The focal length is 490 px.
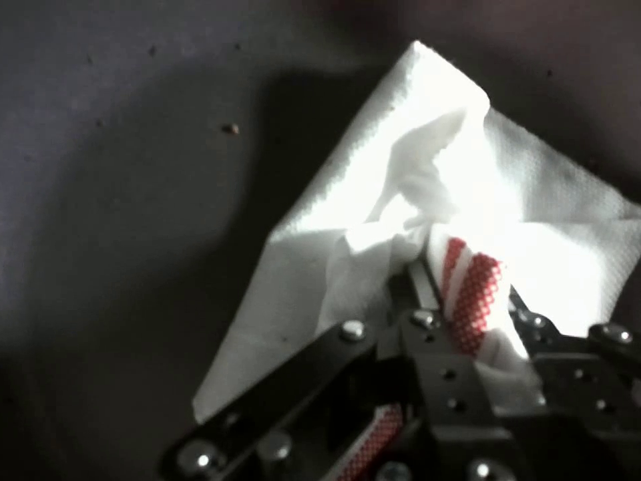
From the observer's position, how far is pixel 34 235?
0.178 m

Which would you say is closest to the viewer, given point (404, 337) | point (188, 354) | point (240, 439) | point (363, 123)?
point (240, 439)

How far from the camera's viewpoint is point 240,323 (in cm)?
17.6

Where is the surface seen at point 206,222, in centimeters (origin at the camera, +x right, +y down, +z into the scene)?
(-3.9, -0.6, 17.4)

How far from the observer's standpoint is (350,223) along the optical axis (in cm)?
16.2

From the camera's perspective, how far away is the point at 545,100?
0.159 m

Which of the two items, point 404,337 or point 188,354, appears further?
point 188,354

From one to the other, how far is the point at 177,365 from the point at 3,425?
0.072 meters

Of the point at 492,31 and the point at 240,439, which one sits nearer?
the point at 240,439

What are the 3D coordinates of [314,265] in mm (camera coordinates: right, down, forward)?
(-2, 8, 165)

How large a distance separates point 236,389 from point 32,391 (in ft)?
0.262

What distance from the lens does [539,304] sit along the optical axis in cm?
16.3

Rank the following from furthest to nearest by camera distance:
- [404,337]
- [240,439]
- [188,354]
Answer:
[188,354]
[404,337]
[240,439]

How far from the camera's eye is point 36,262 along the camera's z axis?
180 millimetres

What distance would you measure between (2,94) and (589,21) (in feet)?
0.630

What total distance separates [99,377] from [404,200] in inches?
5.15

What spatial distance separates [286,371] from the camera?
10.5cm

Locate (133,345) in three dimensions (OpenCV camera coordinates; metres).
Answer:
(-0.068, 0.039, 0.186)

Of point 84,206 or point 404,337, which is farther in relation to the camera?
point 84,206

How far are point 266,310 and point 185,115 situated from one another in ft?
0.233

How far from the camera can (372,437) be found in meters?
0.114

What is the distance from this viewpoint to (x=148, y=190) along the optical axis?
0.565 feet

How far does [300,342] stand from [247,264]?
3.3 centimetres
